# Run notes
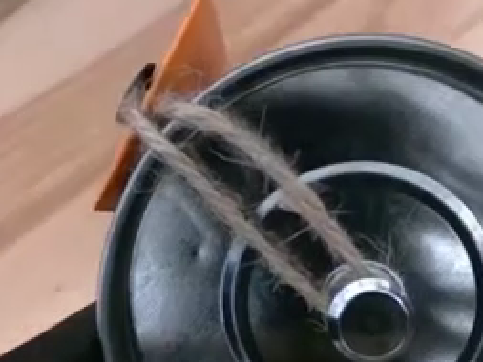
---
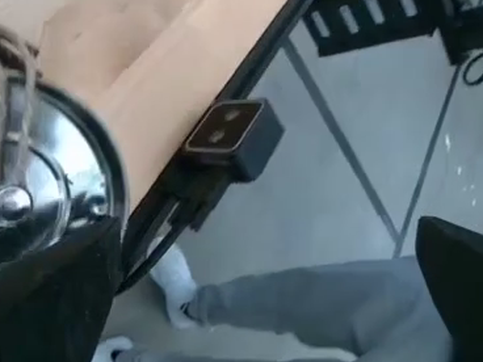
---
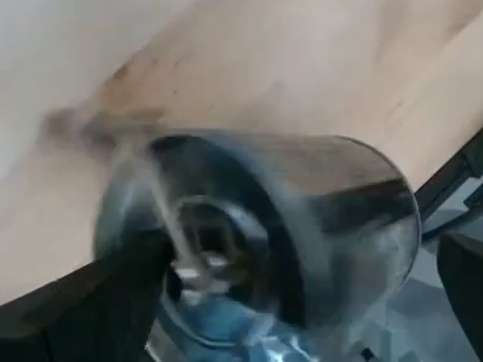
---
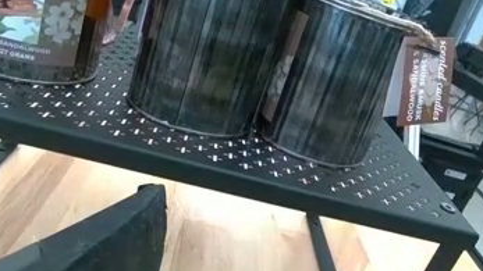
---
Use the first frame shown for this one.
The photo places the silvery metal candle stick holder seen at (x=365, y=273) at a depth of 81 mm.
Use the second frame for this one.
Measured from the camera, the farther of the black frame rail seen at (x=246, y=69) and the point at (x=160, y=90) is the black frame rail seen at (x=246, y=69).
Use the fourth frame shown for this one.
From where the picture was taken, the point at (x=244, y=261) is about 382 mm away.
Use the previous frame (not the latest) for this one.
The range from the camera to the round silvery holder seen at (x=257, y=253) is 106 mm.
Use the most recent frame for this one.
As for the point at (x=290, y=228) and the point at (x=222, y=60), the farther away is the point at (x=290, y=228).
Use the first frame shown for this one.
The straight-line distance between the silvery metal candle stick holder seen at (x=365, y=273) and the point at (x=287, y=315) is 13 mm.
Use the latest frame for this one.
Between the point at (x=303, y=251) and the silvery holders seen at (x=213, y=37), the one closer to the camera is the silvery holders seen at (x=213, y=37).
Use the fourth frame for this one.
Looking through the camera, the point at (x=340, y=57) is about 245 mm away.
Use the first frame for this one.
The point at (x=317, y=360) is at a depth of 85 mm.
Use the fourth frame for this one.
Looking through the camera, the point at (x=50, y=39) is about 240 mm away.
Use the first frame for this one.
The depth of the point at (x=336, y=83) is 85 mm.
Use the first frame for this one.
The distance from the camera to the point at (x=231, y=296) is 86 mm.
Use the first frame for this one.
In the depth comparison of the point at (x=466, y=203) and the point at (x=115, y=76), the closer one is the point at (x=466, y=203).
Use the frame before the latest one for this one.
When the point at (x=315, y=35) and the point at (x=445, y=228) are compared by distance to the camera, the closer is the point at (x=315, y=35).
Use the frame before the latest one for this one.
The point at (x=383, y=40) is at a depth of 185 mm.
